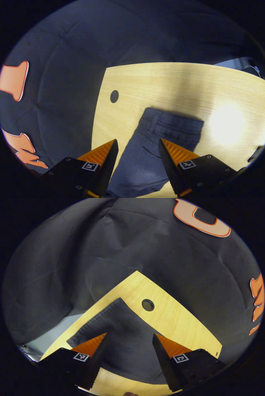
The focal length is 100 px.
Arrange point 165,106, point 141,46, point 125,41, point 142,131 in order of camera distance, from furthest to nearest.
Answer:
point 141,46, point 125,41, point 142,131, point 165,106

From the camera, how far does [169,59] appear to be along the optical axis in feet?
1.896

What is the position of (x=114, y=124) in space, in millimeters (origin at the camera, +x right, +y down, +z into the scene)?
(-70, 109, 334)

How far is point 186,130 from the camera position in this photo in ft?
0.551

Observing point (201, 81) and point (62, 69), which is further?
point (62, 69)

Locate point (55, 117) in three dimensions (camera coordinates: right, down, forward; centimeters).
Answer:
(-30.8, 7.6, 27.4)

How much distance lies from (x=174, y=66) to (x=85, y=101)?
1.237 ft

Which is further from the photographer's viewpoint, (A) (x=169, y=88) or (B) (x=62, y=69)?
(B) (x=62, y=69)

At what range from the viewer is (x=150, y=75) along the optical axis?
0.266m

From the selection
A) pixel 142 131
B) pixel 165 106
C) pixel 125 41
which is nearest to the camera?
pixel 165 106

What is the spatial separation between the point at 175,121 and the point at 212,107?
0.316 feet

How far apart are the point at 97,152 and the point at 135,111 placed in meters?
0.196

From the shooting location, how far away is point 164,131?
20.5cm

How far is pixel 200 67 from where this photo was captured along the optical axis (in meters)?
0.171

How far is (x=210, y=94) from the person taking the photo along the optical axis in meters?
0.152

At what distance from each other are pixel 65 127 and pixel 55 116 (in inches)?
3.05

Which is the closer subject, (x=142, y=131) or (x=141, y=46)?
(x=142, y=131)

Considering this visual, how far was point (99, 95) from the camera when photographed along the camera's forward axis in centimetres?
43.6

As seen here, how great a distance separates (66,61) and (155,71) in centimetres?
33.2

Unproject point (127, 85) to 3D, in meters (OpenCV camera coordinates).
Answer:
(-0.016, -0.054, 0.321)

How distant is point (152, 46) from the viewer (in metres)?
0.481

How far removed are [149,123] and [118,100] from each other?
6.06 inches

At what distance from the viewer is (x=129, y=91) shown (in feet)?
1.011
